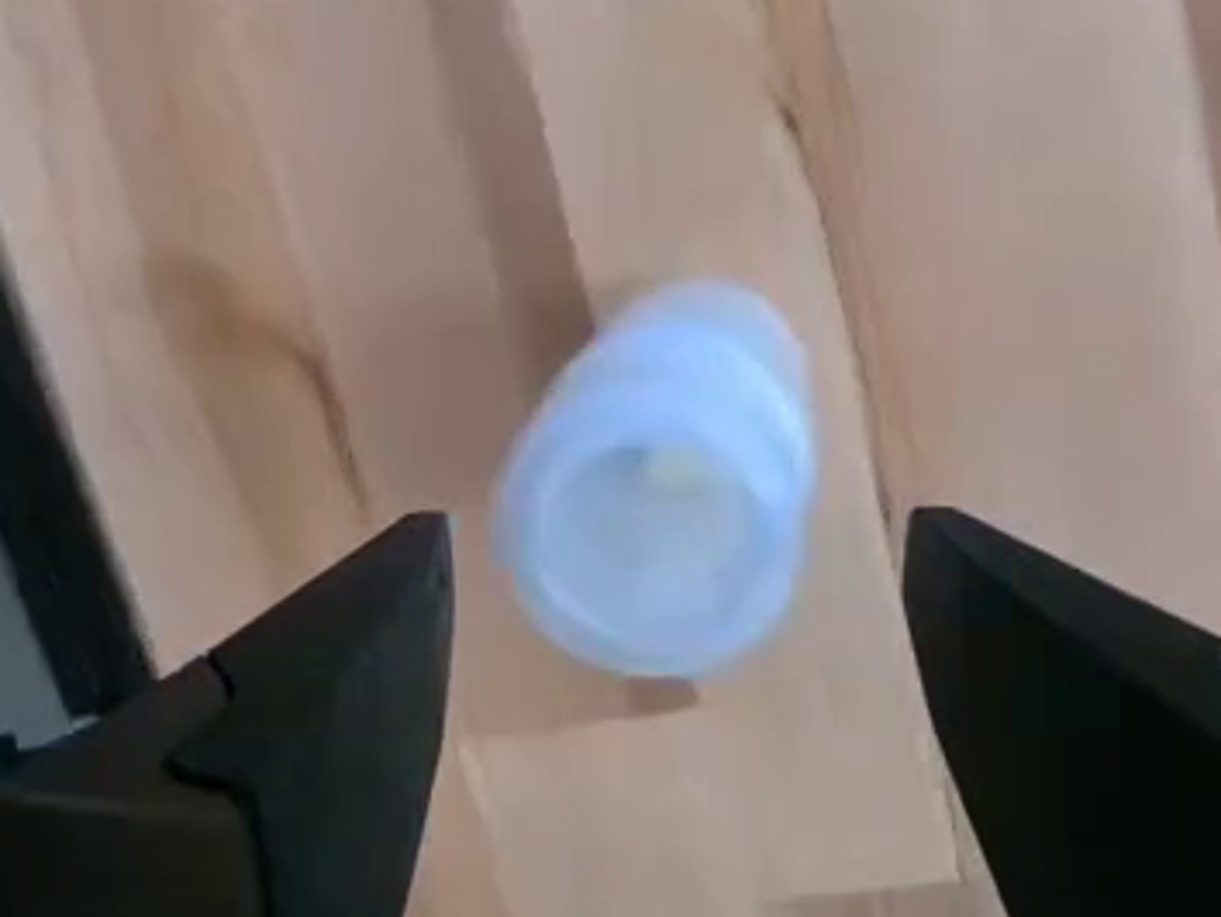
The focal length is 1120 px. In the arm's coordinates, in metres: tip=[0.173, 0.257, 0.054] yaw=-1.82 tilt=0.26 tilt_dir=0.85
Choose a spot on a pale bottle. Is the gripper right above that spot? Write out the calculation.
Pale bottle: at (653, 474)
Going straight down, the gripper lands at: (730, 481)
Gap right in the image ≈ -0.009 m
Gap up in the image ≈ 0.000 m
Image right, in the arm's axes = (cos(yaw), sin(yaw)) = (cos(-1.82), sin(-1.82)) = (-0.247, -0.969)
Image up, in the arm's axes = (-sin(yaw), cos(yaw)) = (0.969, -0.247)
Move = gap right × image right + gap up × image up = -0.009 × (-0.247, -0.969) + 0.000 × (0.969, -0.247) = (0.002, 0.009) m
Target = tip + move = (0.173, 0.257) + (0.002, 0.009) = (0.175, 0.266) m
Length of the move = √(0.002² + 0.009²) = 0.009 m
Lined up (within 0.02 m)? 0.009 < 0.02, so yes
